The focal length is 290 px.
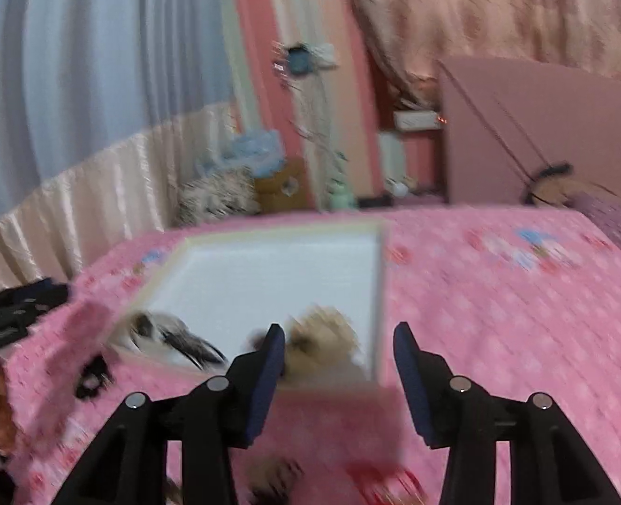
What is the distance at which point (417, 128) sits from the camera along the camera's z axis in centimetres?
88.2

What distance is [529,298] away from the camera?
0.227 m

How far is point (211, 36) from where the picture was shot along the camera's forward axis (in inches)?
33.04

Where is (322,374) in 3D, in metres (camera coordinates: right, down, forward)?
(0.009, 0.100, 0.222)

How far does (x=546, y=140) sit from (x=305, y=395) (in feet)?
3.411

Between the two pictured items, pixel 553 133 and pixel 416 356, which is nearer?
pixel 416 356

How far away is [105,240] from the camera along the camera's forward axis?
61.9cm

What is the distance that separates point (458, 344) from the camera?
0.716 feet

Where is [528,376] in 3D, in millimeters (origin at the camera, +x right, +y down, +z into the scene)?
(173, 102, 168)

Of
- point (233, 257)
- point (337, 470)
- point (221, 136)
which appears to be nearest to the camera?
point (337, 470)

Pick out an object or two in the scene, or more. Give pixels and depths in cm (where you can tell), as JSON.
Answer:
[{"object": "black ring-shaped bracelet", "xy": [95, 377]}, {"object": "shallow white box", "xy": [280, 274], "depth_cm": 37.4}]

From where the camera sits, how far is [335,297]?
315 mm

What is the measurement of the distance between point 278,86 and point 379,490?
115.8cm

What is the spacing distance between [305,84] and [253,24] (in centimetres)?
34.0

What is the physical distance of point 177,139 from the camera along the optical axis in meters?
0.772

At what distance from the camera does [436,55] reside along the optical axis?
0.743 metres

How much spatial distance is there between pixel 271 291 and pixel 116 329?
219 mm

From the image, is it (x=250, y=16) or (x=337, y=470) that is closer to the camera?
(x=337, y=470)
